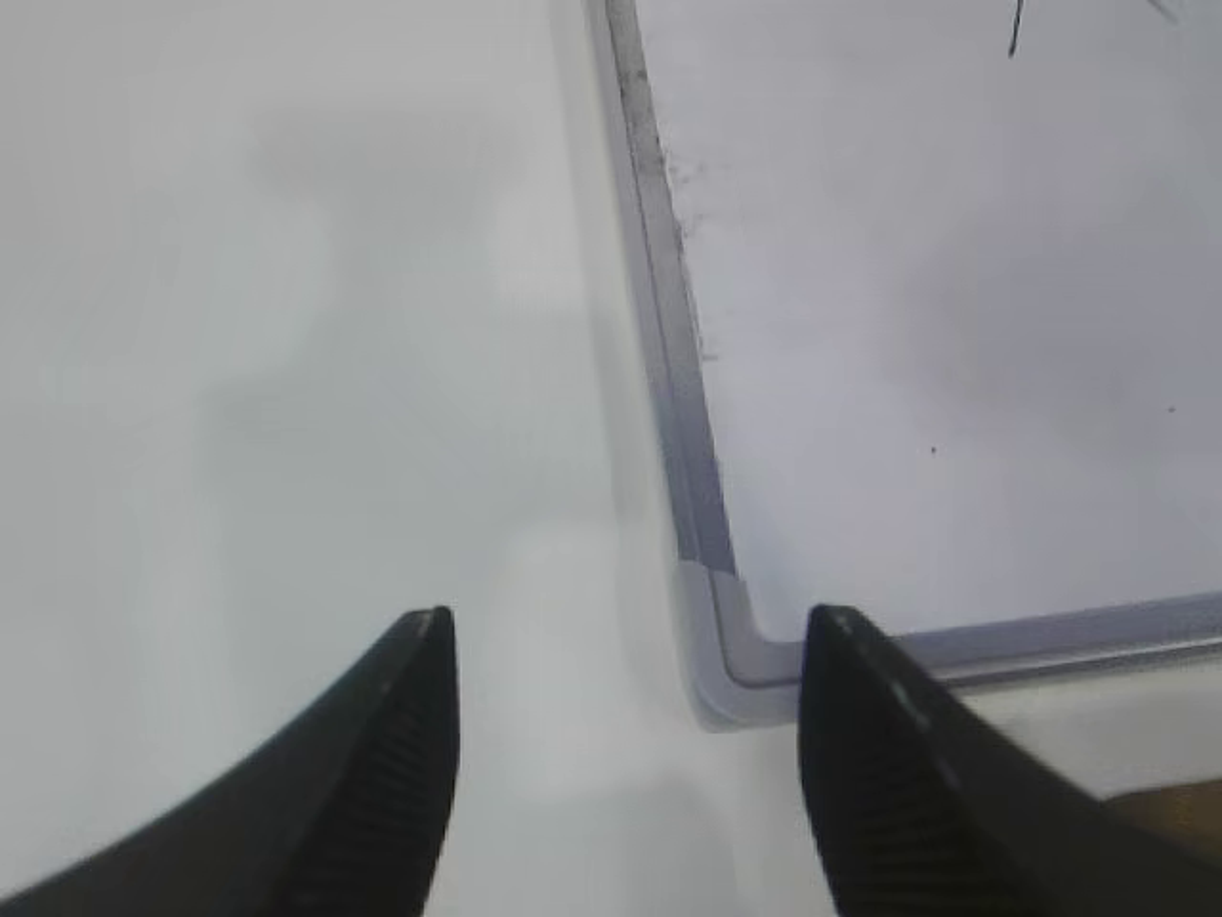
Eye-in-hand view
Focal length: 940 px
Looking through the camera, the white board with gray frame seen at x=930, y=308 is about 31.2 centimetres away.
